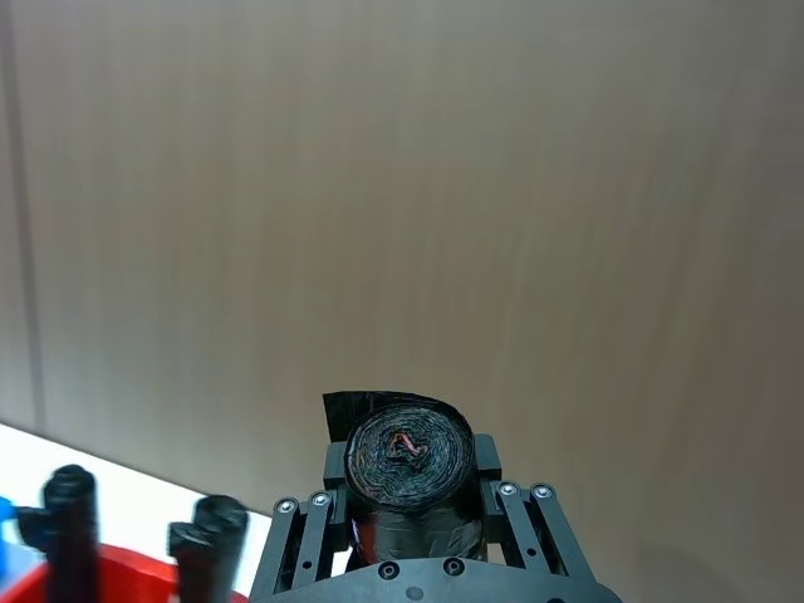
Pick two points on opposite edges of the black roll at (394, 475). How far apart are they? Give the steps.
True span ≈ 3.6 cm
Endpoints: (347, 480), (473, 469)
Span in the image = √((473 − 347)² + (480 − 469)²) = 126 px
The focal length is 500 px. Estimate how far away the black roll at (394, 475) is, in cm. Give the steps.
Depth = focal length × true span / span in the image = 500 × 3.6 / 126 = 14.3 cm
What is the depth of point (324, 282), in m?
0.484
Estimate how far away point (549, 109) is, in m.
0.390
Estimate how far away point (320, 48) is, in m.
0.429
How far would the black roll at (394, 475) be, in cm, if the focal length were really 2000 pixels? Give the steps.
Depth = focal length × true span / span in the image = 2000 × 3.6 / 126 = 57.1 cm
